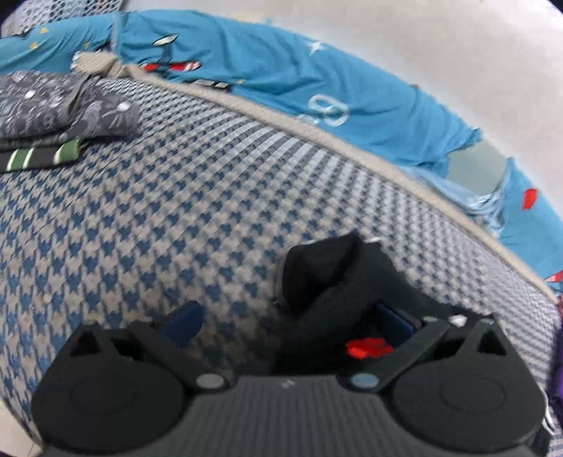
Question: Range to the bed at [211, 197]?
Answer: Its depth is about 27.4 centimeters.

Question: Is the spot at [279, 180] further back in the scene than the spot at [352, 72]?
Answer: no

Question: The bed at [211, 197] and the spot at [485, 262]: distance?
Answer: 46.1 centimeters or so.

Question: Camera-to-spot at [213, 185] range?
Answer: Its depth is about 28.8 centimeters.

